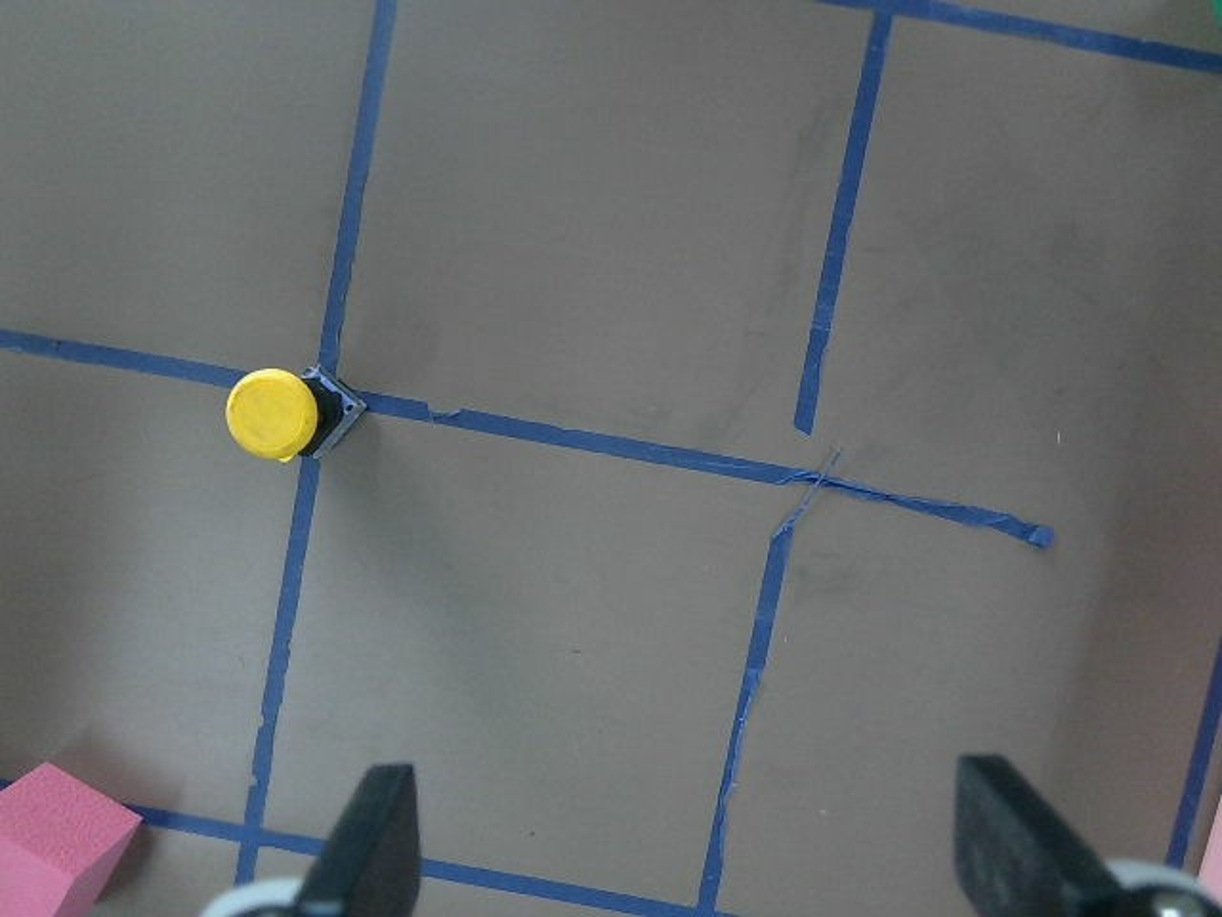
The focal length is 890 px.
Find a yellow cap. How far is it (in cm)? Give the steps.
Position in the image: (270, 409)
Opposite edges: (239, 381), (304, 445)
Size in the image = √((304 − 239)² + (445 − 381)²) = 91 px
True size ≈ 3.8 cm
Depth = focal length × true size ÷ size in the image = 890 × 3.8 ÷ 91 = 37.2 cm
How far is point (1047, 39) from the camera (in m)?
0.44
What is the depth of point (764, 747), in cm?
45.4
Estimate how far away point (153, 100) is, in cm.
44.3
